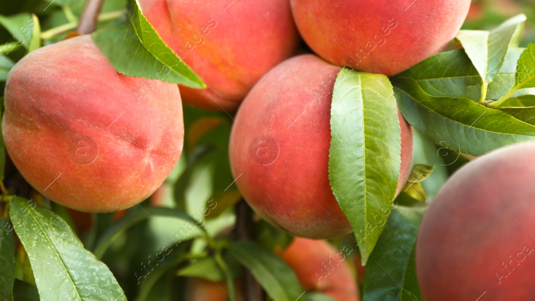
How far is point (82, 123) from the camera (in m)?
0.654
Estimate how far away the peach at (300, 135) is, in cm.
65.7
